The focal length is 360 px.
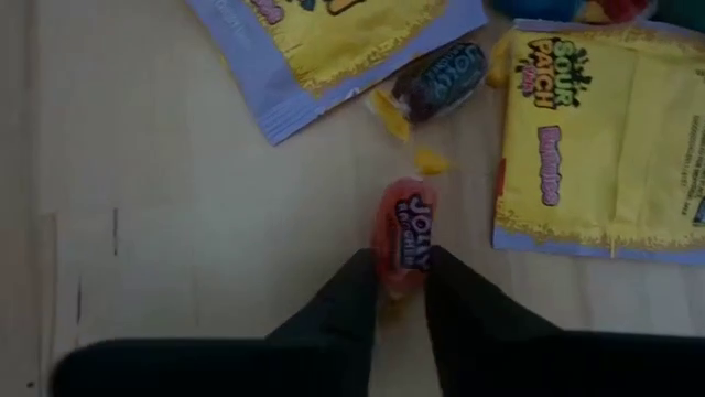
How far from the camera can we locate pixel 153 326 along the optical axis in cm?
10.2

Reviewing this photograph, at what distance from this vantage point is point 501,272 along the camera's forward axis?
11.3 cm

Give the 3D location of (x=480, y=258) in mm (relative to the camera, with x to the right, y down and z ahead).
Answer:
(39, 18, 113)

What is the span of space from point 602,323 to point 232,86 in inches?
5.46

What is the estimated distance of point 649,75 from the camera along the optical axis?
0.11 metres

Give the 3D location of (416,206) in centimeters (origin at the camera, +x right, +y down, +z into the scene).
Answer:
(1.6, 0.2, 9.5)

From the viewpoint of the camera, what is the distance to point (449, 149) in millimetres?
115

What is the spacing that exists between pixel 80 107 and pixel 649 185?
6.81 inches

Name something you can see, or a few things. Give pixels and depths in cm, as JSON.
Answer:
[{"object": "small red wrapped candy", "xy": [407, 234], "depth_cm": 9.5}, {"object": "yellow packet", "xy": [596, 143], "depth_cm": 10.9}]

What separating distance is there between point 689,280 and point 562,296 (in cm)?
4.5

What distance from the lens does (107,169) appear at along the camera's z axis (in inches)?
4.15

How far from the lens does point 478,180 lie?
4.52 inches

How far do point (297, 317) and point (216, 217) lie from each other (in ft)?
0.18

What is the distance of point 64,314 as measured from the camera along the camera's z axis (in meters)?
0.10

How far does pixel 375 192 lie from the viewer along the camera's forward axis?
0.367 ft
